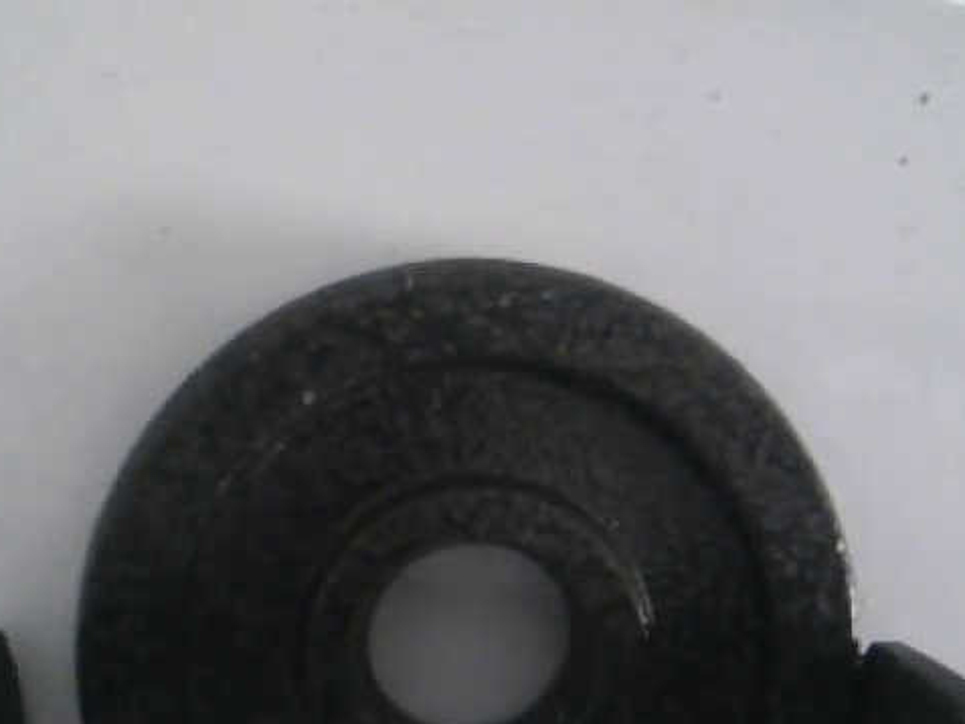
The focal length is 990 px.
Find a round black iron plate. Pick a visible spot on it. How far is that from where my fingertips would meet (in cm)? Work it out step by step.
Where the fingertips would meet: pixel (433, 704), depth ~ 12.0 cm
Round black iron plate: pixel (429, 405), depth ~ 10.9 cm
Ahead = object depth - fingertip depth = 10.9 - 12.0 = -1.1 cm
Right of the fingertips ~ 0.0 cm
Down from the fingertips ~ -3.6 cm
Total distance = sqrt(ahead**2 + right**2 + down**2) = sqrt((-1.1)**2 + 0.0**2 + (-3.6)**2) = 3.8 cm
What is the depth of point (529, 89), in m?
0.114
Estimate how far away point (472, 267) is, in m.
0.108
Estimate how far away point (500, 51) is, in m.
0.114
